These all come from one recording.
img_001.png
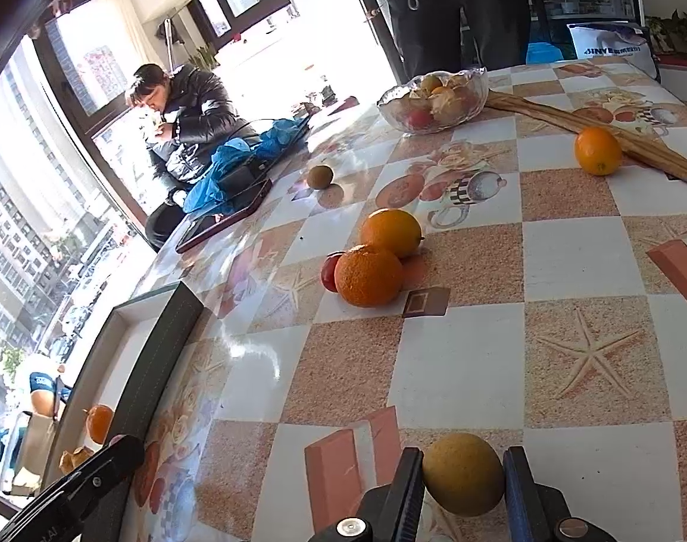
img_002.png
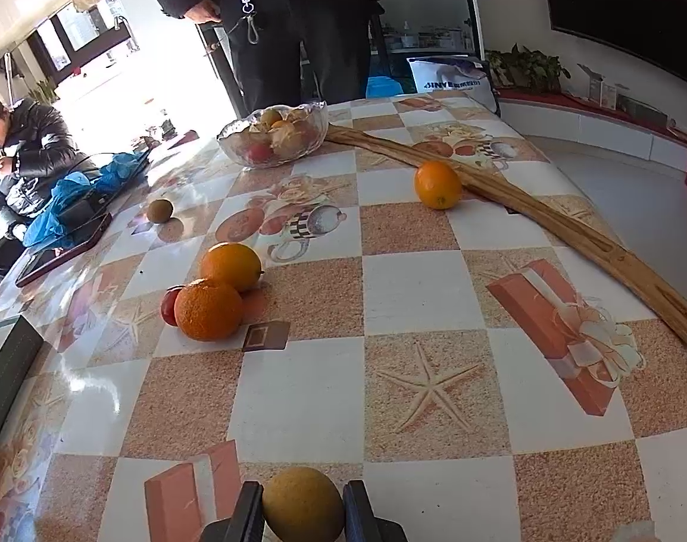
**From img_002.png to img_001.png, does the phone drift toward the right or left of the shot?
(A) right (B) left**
(A)

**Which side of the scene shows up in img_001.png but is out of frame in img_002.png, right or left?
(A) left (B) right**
(A)

